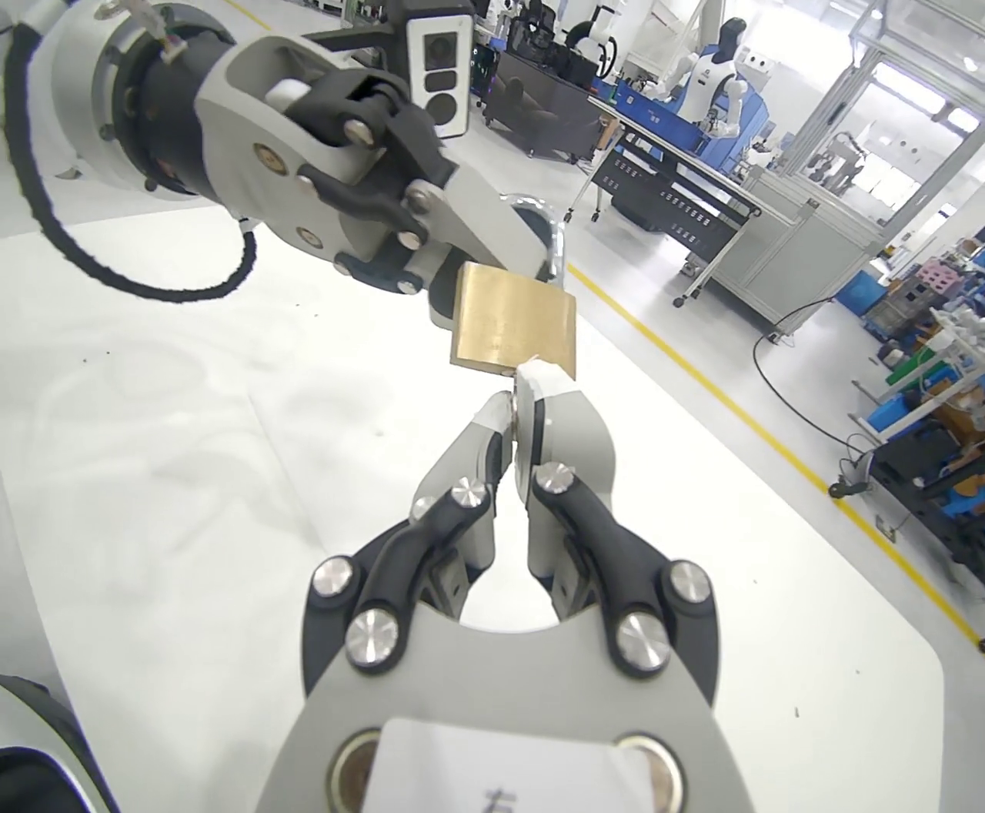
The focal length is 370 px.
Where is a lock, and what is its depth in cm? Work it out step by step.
Position in the image: (514, 319)
Edge pixels: (455, 316), (576, 327)
Size in pixels = sqrt((576 - 455)^2 + (327 - 316)^2) = 121 px
Physical size: about 4.5 cm
Depth = focal length * physical size / size in pixels = 370 * 4.5 / 121 = 13.8 cm
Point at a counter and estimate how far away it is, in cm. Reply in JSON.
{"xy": [191, 386], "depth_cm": 28.5}
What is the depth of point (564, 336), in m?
0.133
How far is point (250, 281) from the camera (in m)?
0.375
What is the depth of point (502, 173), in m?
3.027
